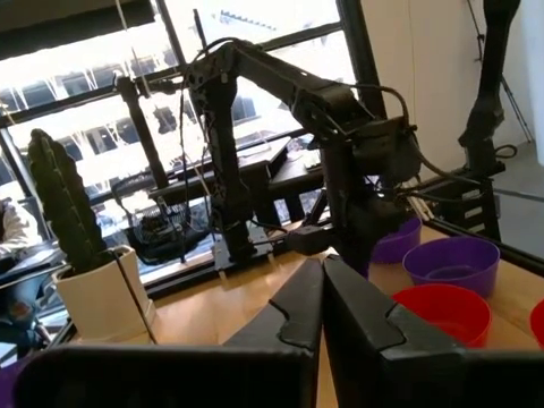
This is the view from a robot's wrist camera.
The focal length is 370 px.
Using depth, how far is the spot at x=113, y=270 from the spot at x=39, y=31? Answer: roughly 271.1 cm
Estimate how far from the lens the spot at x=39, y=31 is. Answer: roughly 256.1 cm
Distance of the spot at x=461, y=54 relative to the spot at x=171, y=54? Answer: roughly 217.9 cm
